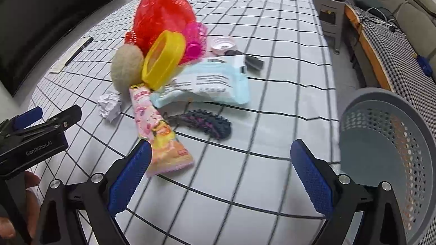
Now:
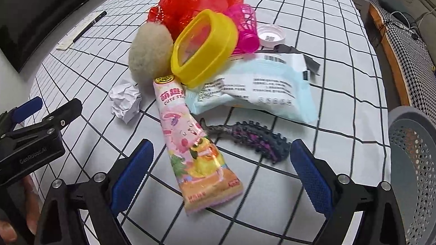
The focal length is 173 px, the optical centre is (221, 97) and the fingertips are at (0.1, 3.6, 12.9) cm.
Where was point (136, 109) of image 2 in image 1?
[117, 111]
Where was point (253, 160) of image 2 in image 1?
[203, 140]
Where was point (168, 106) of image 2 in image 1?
[139, 103]
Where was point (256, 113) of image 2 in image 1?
[207, 105]
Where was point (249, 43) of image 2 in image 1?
[193, 51]
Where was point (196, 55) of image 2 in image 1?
[155, 65]
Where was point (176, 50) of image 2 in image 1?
[146, 64]
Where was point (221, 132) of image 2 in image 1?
[176, 119]
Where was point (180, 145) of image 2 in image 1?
[146, 129]
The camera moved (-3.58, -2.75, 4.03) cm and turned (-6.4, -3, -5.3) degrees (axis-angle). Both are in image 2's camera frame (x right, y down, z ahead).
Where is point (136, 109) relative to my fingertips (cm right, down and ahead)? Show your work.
Same point in image 1: (117, 111)
Lens distortion: significant, but it mostly cancels in the depth
Without the rotation = (117, 111) rotated by (6.4, 3, 5.3) degrees = (129, 83)
Disparity in y = 83 - 109 = -26 px
Pixels from centre = 83 - 97 = -14 px
Depth = (focal length * move down - pixels from centre * move ahead) / disparity = (173 * (-2.75) - (-14) * 4.03) / (-26) = (-475.75 - (-56.42)) / (-26) = -419.33 / (-26) = 16.1 cm
Right of the camera ~ -8.6 cm
Down from the camera ~ 1.3 cm
Offset = (right, down, depth) - fingertips = (-8.6, 1.3, 16.1) - (0.1, 3.6, 12.9) = (-8.7, -2.3, 3.2) cm
If I closed now, would that point be between the fingertips? no
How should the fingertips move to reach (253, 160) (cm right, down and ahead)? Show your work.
Same point in image 1: (203, 140)
Lens distortion: small
Without the rotation = (203, 140) rotated by (6.4, 3, 5.3) degrees = (209, 118)
Disparity in x = 209 - 253 = -44 px
Pixels from centre = 209 - 221 = -12 px
Depth = (focal length * move right - pixels from centre * move ahead) / disparity = (173 * (-3.58) - (-12) * 4.03) / (-44) = (-619.34 - (-48.36)) / (-44) = -570.98 / (-44) = 13.0 cm
Right of the camera ~ 2.6 cm
Down from the camera ~ 5.0 cm
Offset = (right, down, depth) - fingertips = (2.6, 5.0, 13.0) - (0.1, 3.6, 12.9) = (2.5, 1.4, 0.1) cm
If I closed now, would that point be between the fingertips? maybe
